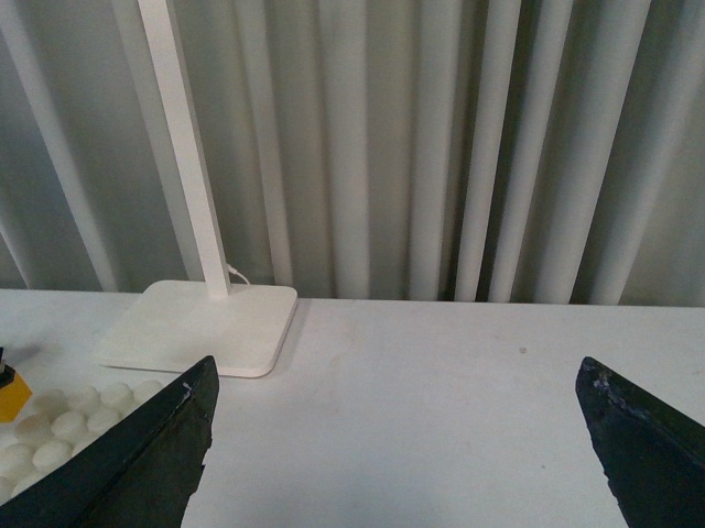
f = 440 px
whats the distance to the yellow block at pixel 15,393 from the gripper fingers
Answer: Roughly 0.434 m
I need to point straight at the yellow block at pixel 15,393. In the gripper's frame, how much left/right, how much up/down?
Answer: Left 0.311 m and down 0.222 m
